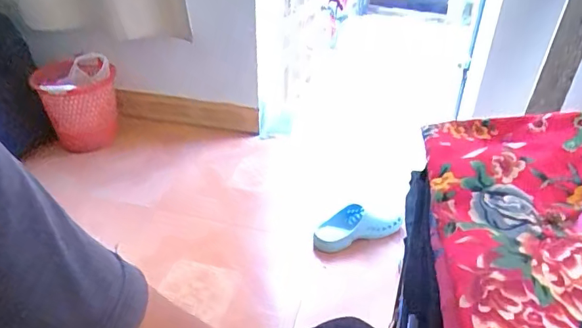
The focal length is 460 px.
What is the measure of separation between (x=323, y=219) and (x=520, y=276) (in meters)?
0.936

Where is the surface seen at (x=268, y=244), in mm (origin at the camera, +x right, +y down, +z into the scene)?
(-63, 226, 1286)

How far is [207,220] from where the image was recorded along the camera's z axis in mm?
1327

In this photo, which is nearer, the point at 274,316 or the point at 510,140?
the point at 510,140

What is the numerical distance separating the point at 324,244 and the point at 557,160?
2.591 ft

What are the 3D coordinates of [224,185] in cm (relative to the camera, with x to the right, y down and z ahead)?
(-20.8, 6.8, 144.4)

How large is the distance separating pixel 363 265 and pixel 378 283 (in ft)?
0.193

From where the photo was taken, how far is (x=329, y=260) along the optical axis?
1.232m

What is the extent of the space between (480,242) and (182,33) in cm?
133.4

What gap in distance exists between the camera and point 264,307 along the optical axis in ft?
3.758

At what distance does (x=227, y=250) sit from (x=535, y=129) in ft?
2.841

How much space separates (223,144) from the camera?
1679 millimetres

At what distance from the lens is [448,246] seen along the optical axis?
1.319ft

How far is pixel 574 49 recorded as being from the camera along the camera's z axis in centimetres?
121.8

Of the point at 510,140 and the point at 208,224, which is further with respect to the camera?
the point at 208,224

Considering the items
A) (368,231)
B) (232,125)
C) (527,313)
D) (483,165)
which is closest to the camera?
(527,313)

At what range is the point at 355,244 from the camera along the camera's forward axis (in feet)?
4.061

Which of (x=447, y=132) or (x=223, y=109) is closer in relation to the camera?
(x=447, y=132)

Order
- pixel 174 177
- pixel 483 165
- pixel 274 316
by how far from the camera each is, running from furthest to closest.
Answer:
pixel 174 177
pixel 274 316
pixel 483 165

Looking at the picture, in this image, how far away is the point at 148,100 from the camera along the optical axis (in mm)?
1779

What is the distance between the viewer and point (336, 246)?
4.095 ft

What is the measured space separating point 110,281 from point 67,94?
55.39 inches

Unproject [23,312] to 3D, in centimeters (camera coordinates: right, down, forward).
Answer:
(-13.8, 7.6, 23.6)
